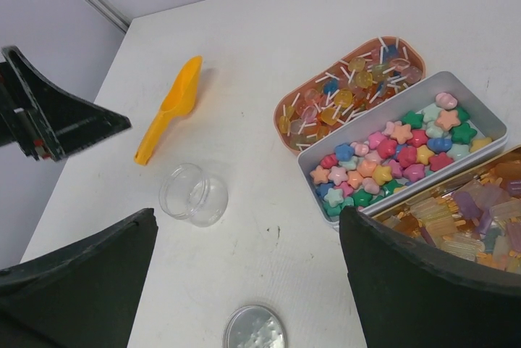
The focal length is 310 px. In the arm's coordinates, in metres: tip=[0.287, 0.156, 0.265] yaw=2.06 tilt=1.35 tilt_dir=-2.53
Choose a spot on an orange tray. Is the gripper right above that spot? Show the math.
Orange tray: pixel (371, 43)
Where the gripper would land: (359, 274)
Gap right in the picture ~ 0.066 m
Gap up in the picture ~ 0.272 m
Picture right, in the arm's axes = (cos(yaw), sin(yaw)) = (cos(2.06), sin(2.06)) = (-0.470, 0.883)
Picture up, in the arm's axes = (-sin(yaw), cos(yaw)) = (-0.883, -0.470)
Move = gap right * picture right + gap up * picture up = 0.066 * (-0.470, 0.883) + 0.272 * (-0.883, -0.470) = (-0.271, -0.070) m
New position = tip + move = (0.287, 0.156) + (-0.271, -0.070) = (0.016, 0.086) m
Length of the move = sqrt((-0.271)**2 + (-0.070)**2) = 0.280 m
Lined up (within 0.02 m)? 0.280 >= 0.02, so no
